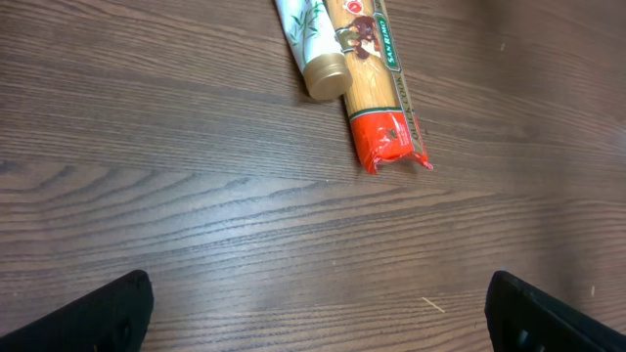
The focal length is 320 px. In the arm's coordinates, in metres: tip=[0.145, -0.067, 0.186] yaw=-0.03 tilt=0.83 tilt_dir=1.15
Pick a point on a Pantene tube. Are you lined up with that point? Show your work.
Pantene tube: at (307, 25)
Where the gripper would land if lowered straight down: (222, 277)
Offset right in the image: about 0.058 m
Offset up in the image: about 0.252 m
Image right, in the arm's axes = (cos(yaw), sin(yaw)) = (cos(-0.03), sin(-0.03)) = (1.000, -0.030)
Image up, in the arm's axes = (-sin(yaw), cos(yaw)) = (0.030, 1.000)
Move = offset right * image right + offset up * image up = 0.058 * (1.000, -0.030) + 0.252 * (0.030, 1.000) = (0.066, 0.250) m
Target = tip + move = (0.145, -0.067) + (0.066, 0.250) = (0.211, 0.183) m
Distance to move = sqrt(0.066^2 + 0.250^2) = 0.259 m
Lined up (within 0.02 m)? 0.259 >= 0.02, so no
